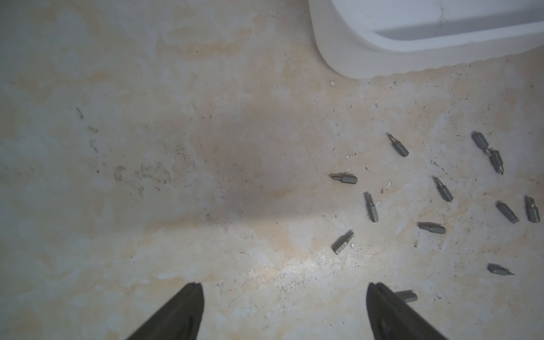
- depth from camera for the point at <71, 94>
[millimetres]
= 164
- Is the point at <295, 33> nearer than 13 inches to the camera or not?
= Yes
